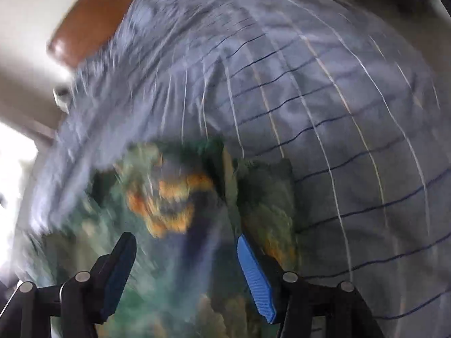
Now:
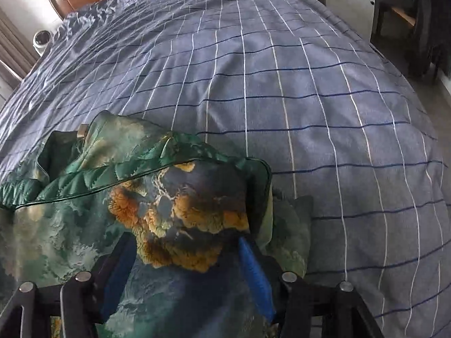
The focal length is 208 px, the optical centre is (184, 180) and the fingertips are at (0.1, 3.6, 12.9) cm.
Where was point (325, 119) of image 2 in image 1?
[298, 89]
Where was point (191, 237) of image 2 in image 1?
[173, 208]
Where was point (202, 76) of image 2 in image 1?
[197, 92]
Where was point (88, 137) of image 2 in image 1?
[121, 165]
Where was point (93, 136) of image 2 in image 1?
[124, 163]
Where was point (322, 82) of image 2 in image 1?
[291, 58]
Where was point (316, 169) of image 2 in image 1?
[298, 136]
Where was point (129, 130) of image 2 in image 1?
[149, 154]
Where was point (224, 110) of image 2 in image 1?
[217, 114]
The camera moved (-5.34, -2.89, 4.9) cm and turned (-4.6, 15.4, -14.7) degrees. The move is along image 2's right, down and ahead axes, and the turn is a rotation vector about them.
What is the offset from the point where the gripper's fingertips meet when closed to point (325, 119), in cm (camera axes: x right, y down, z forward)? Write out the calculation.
Same point in image 1: (298, 89)
Lens distortion: too large to triangulate
Depth ≈ 19.2 cm
Right of the camera ≈ 16.3 cm
Down from the camera ≈ -7.2 cm
Offset = (right, down, depth) − fingertips = (16.3, -7.2, 19.2) − (0.1, 3.6, 12.9) = (16.2, -10.8, 6.3) cm
If I closed now, would that point be between the fingertips? no
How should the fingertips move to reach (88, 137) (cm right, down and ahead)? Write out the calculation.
Same point in image 1: (121, 165)
Lens distortion: too large to triangulate
Depth ≈ 28.4 cm
Right of the camera ≈ -14.5 cm
Down from the camera ≈ -6.5 cm
Offset = (right, down, depth) − fingertips = (-14.5, -6.5, 28.4) − (0.1, 3.6, 12.9) = (-14.6, -10.1, 15.5) cm
If I closed now, would that point be between the fingertips? no
